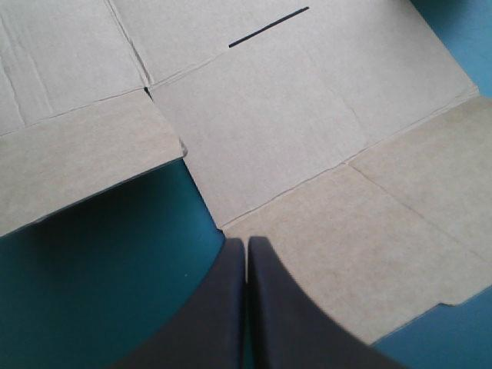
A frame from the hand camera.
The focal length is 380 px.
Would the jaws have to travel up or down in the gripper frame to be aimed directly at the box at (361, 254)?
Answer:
down
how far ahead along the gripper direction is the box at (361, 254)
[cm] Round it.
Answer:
7
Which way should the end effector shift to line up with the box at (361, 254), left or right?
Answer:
right
